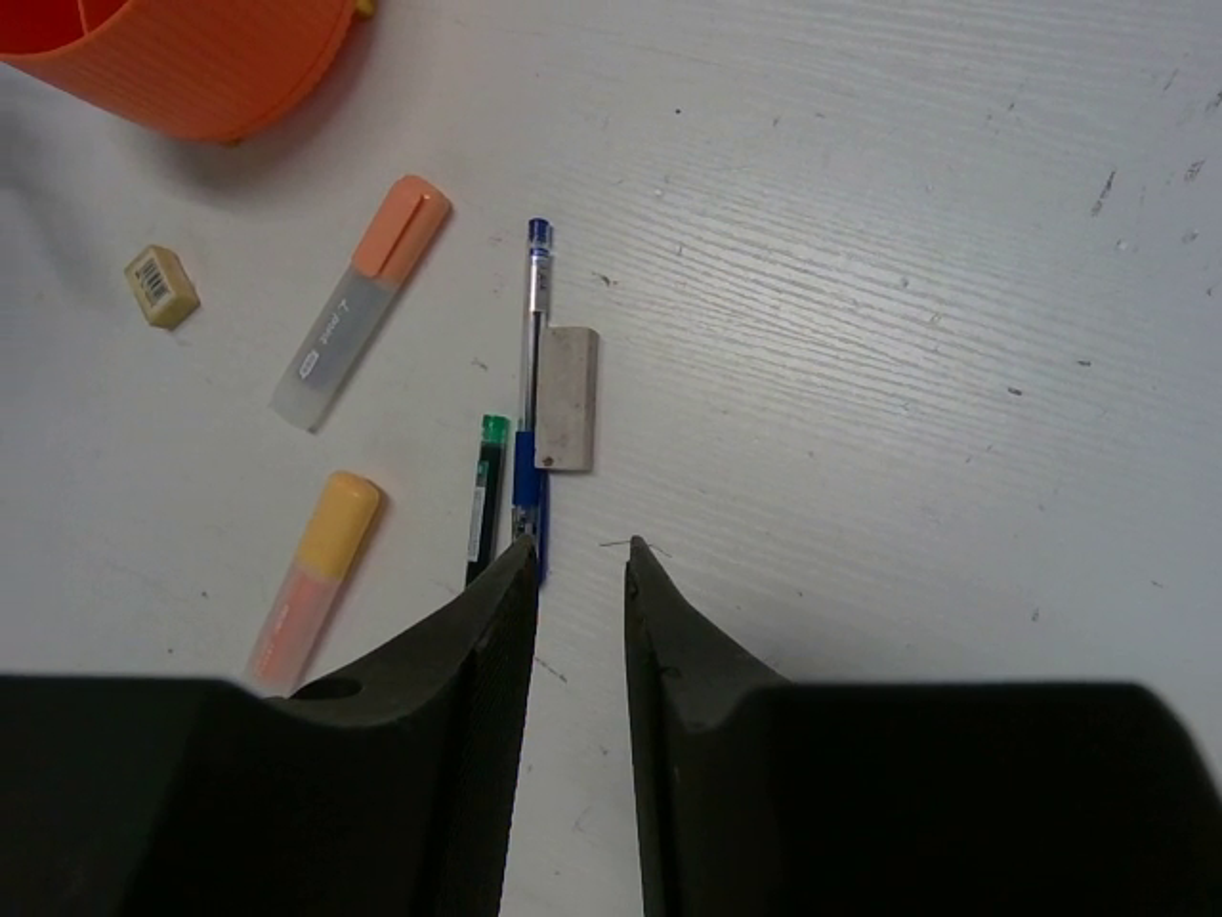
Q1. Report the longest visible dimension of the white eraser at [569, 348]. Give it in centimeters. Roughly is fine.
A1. About 5 centimeters.

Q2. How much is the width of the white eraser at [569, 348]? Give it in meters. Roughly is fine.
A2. About 0.02 meters.

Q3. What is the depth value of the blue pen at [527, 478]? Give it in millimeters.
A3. About 294 millimeters.

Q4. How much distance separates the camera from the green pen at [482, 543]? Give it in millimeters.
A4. About 302 millimeters.

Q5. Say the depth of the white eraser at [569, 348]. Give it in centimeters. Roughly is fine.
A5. About 29 centimeters.

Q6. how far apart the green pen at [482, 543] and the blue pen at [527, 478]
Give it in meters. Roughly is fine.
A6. About 0.03 meters.

